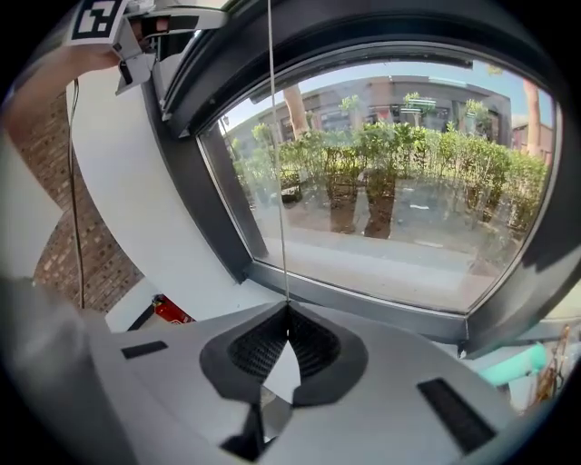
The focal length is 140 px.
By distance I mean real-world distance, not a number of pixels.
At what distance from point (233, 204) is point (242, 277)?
34.4cm

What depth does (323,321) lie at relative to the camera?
0.237ft

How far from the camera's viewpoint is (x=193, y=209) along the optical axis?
411 mm

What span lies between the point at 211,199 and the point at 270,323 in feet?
1.602

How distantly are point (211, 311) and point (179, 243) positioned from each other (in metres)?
0.355

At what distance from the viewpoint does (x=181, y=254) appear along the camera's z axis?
0.424 meters

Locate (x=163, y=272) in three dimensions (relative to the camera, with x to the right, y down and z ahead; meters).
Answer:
(-0.446, 0.136, 0.379)

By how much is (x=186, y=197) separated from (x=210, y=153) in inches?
6.76

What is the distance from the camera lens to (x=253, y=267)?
612 millimetres

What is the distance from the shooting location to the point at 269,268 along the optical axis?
57.6 centimetres

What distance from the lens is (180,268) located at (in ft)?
1.401

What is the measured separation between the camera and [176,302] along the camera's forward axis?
424 millimetres

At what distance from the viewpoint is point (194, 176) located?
382 millimetres

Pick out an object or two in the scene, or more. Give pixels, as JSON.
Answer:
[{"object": "thin pull cord", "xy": [275, 136]}]

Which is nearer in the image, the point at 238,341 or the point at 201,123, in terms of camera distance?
the point at 238,341

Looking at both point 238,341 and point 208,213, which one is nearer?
point 238,341

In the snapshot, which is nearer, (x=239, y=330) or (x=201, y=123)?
(x=239, y=330)

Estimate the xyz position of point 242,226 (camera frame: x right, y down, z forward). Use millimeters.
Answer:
(-199, -35, 570)
